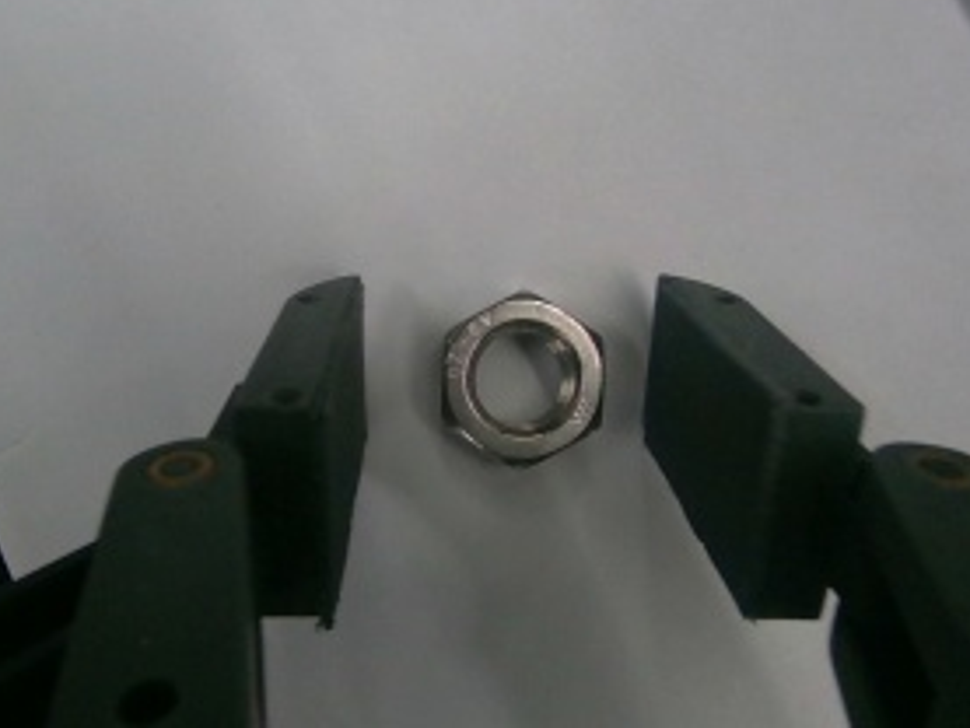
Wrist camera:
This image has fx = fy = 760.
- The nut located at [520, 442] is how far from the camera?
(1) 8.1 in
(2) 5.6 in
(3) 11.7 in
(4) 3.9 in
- 4
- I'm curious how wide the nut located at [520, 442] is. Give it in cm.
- 2.1 cm
